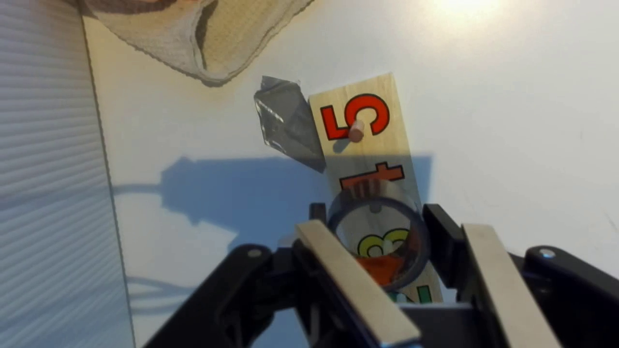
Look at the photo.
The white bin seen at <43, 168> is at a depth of 21.1cm.
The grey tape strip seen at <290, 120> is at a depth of 23.6cm.
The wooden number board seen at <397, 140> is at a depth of 22.1cm.
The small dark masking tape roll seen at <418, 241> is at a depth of 16.2cm.
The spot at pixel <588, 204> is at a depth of 21.9cm.
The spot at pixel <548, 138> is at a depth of 21.4cm.
